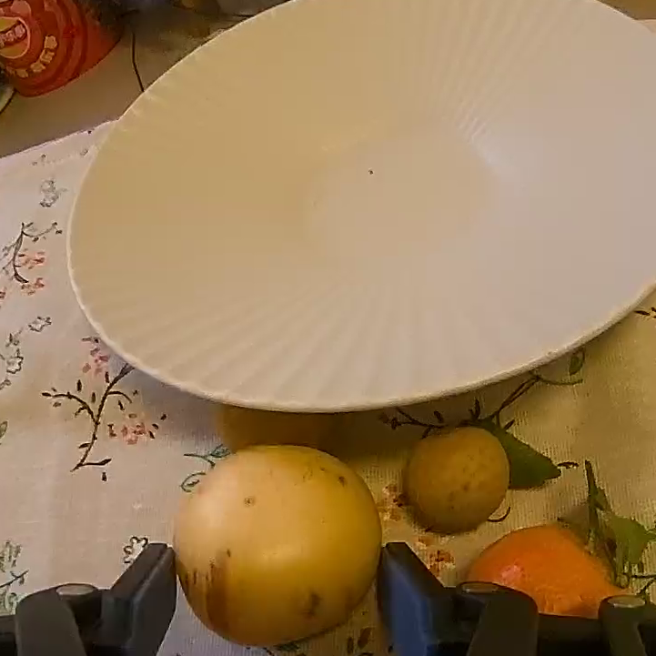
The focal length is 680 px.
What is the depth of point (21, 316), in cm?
26.0
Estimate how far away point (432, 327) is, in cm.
16.9
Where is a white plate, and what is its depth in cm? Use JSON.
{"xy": [399, 189], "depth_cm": 22.8}
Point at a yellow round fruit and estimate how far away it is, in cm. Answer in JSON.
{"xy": [278, 534], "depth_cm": 12.3}
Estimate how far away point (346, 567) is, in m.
0.124
